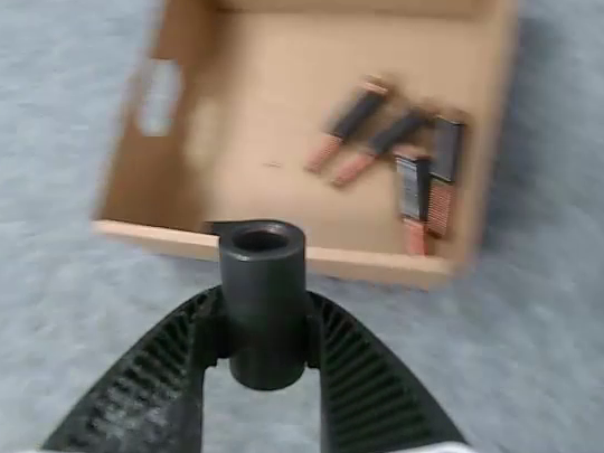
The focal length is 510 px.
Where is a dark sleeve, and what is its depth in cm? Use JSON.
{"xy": [264, 266], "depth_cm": 11.2}
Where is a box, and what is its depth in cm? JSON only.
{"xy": [152, 156], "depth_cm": 32.9}
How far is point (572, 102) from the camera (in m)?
0.298
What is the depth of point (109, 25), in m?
0.398
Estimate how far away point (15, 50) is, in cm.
42.1
